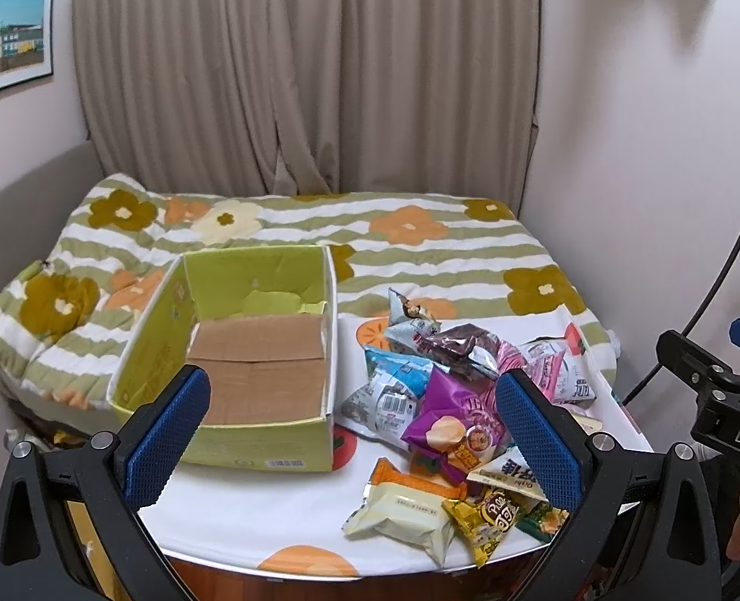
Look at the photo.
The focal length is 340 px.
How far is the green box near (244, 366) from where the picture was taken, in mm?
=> 489 millimetres
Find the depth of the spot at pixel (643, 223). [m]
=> 0.763 metres
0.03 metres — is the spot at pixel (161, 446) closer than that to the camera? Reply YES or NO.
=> NO
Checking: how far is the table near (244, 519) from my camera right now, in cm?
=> 30.6 centimetres
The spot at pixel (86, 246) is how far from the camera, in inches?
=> 34.6 inches
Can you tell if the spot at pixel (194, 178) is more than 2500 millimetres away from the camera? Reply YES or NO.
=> NO
